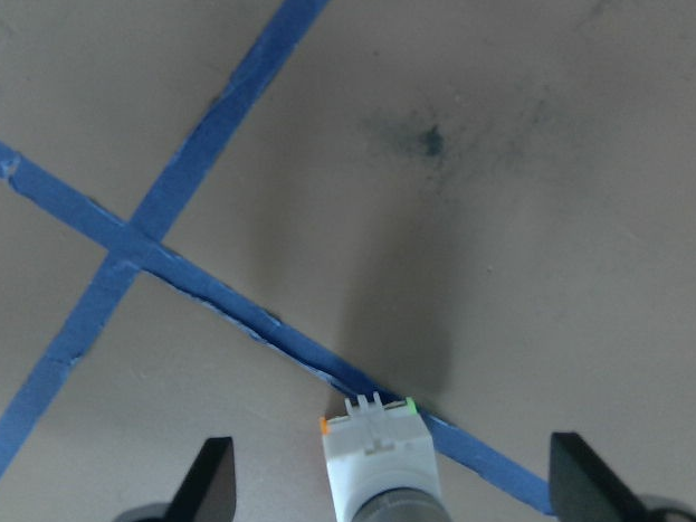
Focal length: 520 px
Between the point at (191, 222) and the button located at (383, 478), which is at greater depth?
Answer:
The point at (191, 222).
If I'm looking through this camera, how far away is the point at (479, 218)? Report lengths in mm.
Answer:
171 mm.
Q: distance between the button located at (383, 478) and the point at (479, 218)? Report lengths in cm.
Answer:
8.6 cm.
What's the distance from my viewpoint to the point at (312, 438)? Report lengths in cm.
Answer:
17.3 cm.
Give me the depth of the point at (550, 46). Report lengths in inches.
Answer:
6.5 in.
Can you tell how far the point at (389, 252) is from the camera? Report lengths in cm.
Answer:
16.8 cm.
